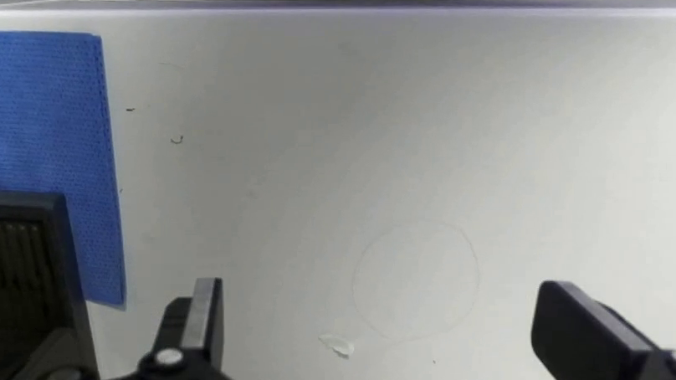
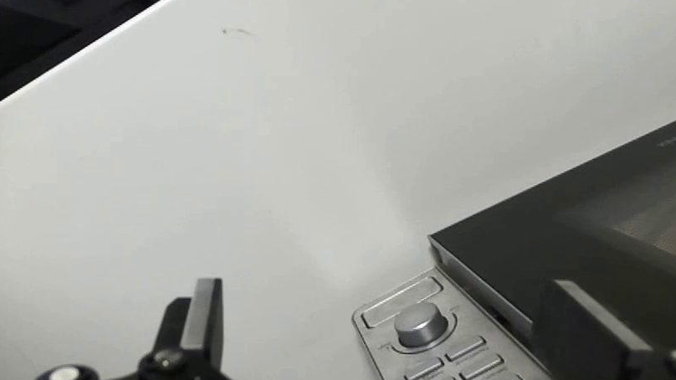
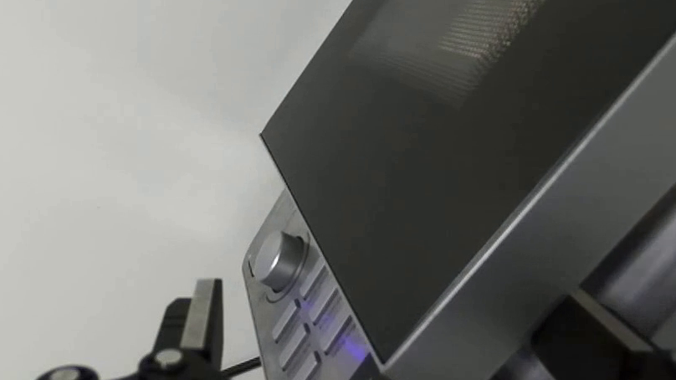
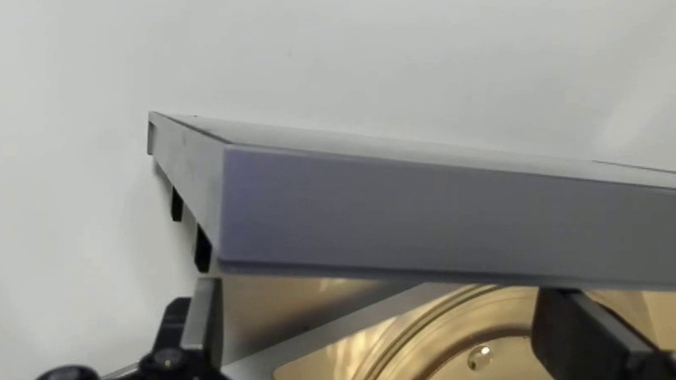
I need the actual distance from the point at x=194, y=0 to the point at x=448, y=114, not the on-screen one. about 190 millimetres
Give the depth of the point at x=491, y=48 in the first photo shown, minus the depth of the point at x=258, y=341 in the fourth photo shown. -58 millimetres
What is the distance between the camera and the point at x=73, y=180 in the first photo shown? about 385 millimetres
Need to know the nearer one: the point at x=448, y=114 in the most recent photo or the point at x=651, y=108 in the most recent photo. the point at x=448, y=114 in the most recent photo
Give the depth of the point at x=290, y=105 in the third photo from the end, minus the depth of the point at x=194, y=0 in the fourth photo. 75 millimetres
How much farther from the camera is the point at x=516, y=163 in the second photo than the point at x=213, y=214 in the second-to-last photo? 77 millimetres
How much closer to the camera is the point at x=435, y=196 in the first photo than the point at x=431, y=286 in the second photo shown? 57 millimetres
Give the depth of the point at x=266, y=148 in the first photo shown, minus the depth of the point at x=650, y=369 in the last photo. 248 millimetres
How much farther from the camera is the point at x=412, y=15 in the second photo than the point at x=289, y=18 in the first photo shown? 83 millimetres
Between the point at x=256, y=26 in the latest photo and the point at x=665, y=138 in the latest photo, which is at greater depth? the point at x=665, y=138 in the latest photo
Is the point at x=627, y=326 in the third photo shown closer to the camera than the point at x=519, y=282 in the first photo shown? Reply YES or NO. YES
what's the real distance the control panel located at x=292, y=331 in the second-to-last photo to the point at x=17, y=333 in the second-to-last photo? about 232 millimetres
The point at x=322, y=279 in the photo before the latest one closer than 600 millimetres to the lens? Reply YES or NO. YES
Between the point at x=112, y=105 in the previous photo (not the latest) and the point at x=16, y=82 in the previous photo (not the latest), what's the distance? about 57 millimetres
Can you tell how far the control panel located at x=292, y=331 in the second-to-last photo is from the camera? about 268 millimetres
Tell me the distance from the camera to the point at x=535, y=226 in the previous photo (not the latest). about 145 millimetres
